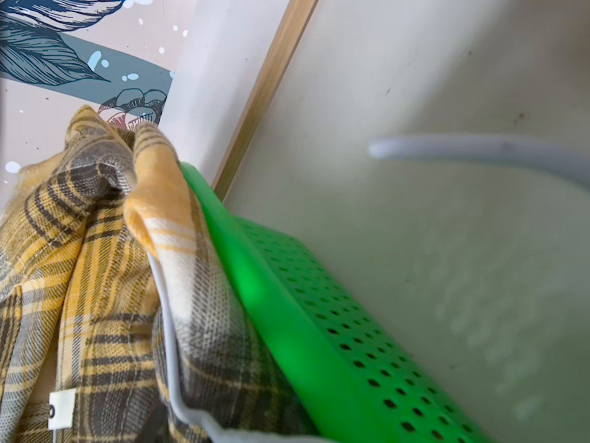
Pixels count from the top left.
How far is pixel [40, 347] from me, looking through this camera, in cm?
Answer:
14.8 cm
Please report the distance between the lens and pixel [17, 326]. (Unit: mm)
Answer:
150 mm
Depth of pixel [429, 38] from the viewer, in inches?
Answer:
7.0 in
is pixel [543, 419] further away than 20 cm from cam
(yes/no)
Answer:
no
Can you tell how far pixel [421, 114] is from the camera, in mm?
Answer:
179 mm
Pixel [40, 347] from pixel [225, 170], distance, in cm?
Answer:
19.4 cm
